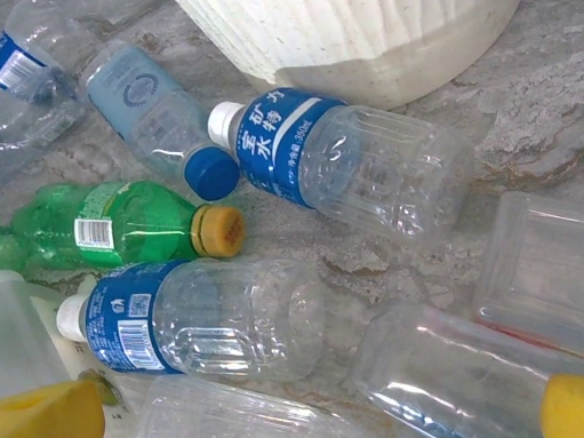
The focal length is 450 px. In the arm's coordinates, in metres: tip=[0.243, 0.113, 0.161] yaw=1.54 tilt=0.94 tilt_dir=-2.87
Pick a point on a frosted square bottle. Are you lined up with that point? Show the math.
Frosted square bottle: at (582, 279)
Where the gripper would land if lowered vertically: (418, 418)
Error right in the image ≈ 0.070 m
Error up in the image ≈ 0.051 m
Image right, in the arm's axes = (cos(yaw), sin(yaw)) = (cos(1.54), sin(1.54)) = (0.031, 1.000)
Image up, in the arm's axes = (-sin(yaw), cos(yaw)) = (-1.000, 0.031)
Move = error right * image right + error up * image up = 0.070 * (0.031, 1.000) + 0.051 * (-1.000, 0.031) = (-0.049, 0.072) m
New position = tip + move = (0.243, 0.113) + (-0.049, 0.072) = (0.194, 0.185) m
Distance to move = sqrt((-0.049)^2 + 0.072^2) = 0.087 m
Lined up (within 0.02 m)? 0.087 >= 0.02, so no
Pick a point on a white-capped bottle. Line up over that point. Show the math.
White-capped bottle: at (241, 319)
Where the gripper would land if lowered vertically: (418, 418)
Error right in the image ≈ -0.072 m
Error up in the image ≈ 0.044 m
Image right, in the arm's axes = (cos(yaw), sin(yaw)) = (cos(1.54), sin(1.54)) = (0.031, 1.000)
Image up, in the arm's axes = (-sin(yaw), cos(yaw)) = (-1.000, 0.031)
Move = error right * image right + error up * image up = -0.072 * (0.031, 1.000) + 0.044 * (-1.000, 0.031) = (-0.046, -0.071) m
New position = tip + move = (0.243, 0.113) + (-0.046, -0.071) = (0.197, 0.042) m
Distance to move = sqrt((-0.046)^2 + (-0.071)^2) = 0.085 m
Lined up to begin with (within 0.02 m)? 0.085 >= 0.02, so no
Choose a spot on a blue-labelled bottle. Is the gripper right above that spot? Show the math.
Blue-labelled bottle: at (383, 173)
Where the gripper would land if lowered vertically: (418, 418)
Error right in the image ≈ -0.001 m
Error up in the image ≈ 0.104 m
Image right, in the arm's axes = (cos(yaw), sin(yaw)) = (cos(1.54), sin(1.54)) = (0.031, 1.000)
Image up, in the arm's axes = (-sin(yaw), cos(yaw)) = (-1.000, 0.031)
Move = error right * image right + error up * image up = -0.001 * (0.031, 1.000) + 0.104 * (-1.000, 0.031) = (-0.104, 0.002) m
New position = tip + move = (0.243, 0.113) + (-0.104, 0.002) = (0.139, 0.115) m
Distance to move = sqrt((-0.104)^2 + 0.002^2) = 0.104 m
Lined up (within 0.02 m)? 0.104 >= 0.02, so no
